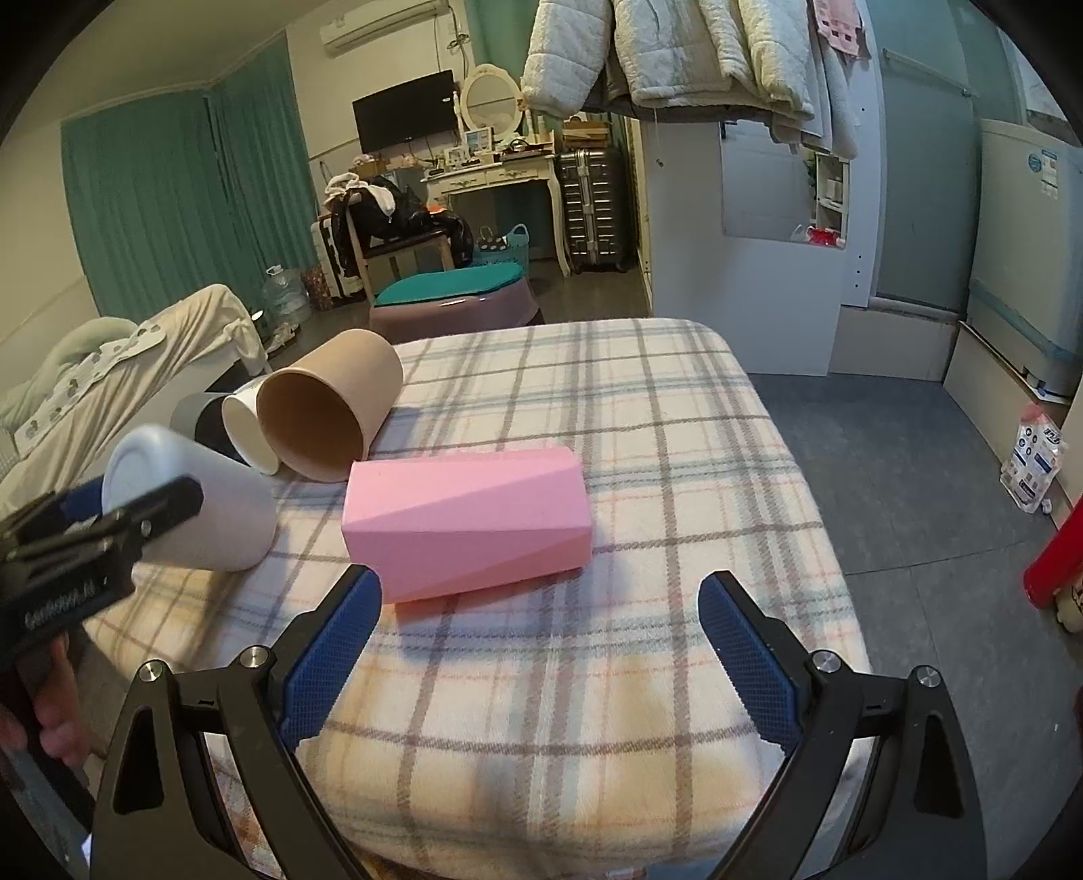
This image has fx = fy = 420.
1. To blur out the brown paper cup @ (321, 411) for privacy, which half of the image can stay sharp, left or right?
Right
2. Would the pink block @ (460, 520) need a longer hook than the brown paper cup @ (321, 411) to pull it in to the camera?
No
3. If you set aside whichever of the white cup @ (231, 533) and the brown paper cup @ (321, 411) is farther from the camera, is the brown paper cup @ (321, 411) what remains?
No
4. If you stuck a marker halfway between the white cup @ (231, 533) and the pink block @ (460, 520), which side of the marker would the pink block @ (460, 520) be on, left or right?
Right
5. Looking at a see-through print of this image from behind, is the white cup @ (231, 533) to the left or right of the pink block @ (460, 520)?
Right
